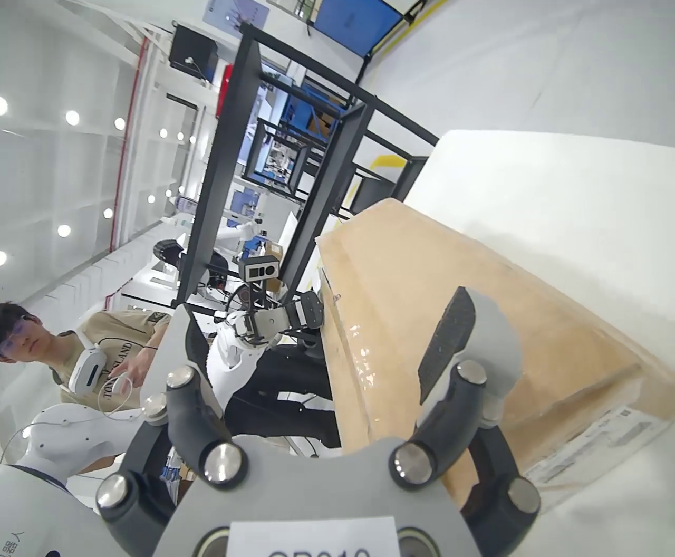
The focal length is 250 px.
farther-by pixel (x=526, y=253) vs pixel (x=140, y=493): 25 cm
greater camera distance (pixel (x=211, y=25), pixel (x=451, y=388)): pixel (x=211, y=25)
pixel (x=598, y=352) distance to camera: 10 cm
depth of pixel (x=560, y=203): 28 cm
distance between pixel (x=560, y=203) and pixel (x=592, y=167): 5 cm
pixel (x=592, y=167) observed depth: 26 cm
